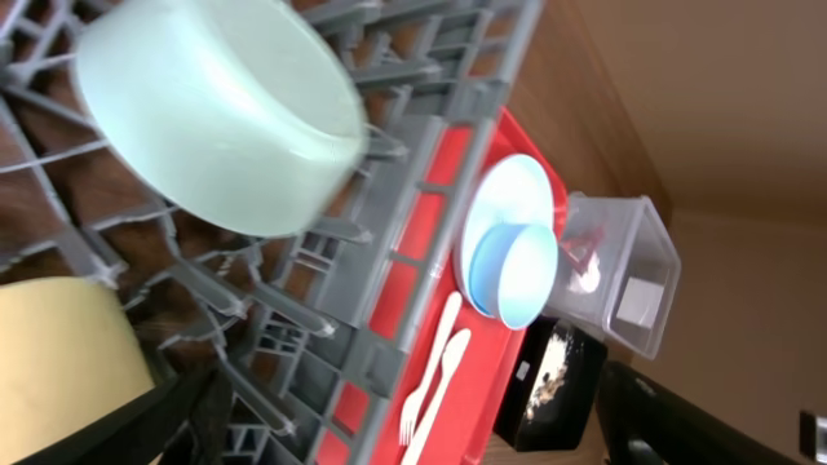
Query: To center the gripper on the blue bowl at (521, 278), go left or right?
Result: Right
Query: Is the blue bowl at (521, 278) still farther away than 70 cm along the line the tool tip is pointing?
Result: No
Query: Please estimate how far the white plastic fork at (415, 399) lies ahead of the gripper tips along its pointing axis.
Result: 0.233 m
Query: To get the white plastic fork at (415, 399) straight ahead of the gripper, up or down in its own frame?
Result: Down
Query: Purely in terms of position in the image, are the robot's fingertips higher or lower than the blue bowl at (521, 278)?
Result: Lower
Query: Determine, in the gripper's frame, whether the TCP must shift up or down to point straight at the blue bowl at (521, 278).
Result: Down
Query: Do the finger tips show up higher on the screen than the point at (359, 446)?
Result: Yes
